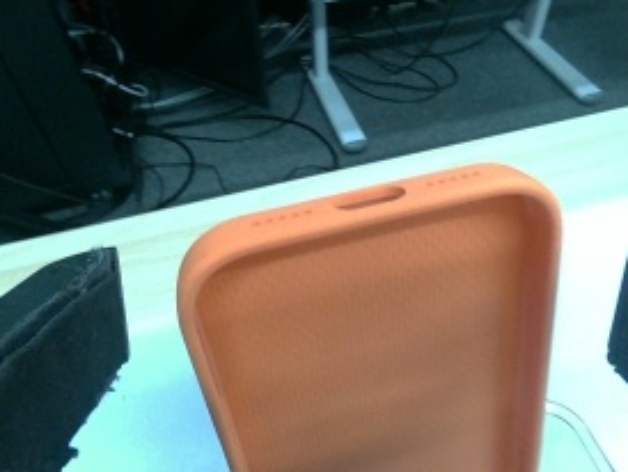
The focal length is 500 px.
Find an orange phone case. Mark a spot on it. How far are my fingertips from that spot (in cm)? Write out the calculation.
Where the fingertips would meet: at (365, 266), depth ≈ 11.4 cm
Orange phone case: at (365, 296), depth ≈ 9.7 cm
Ahead = object depth - fingertip depth = 9.7 - 11.4 = -1.7 cm
Right of the fingertips ≈ -0.1 cm
Down from the fingertips ≈ 0.5 cm
Total distance = √(ahead² + right² + down²) = √((-1.7)² + (-0.1)² + 0.5²) = 1.8 cm
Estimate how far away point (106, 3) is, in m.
1.24
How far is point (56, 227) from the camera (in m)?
1.14
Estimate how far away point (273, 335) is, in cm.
9.8
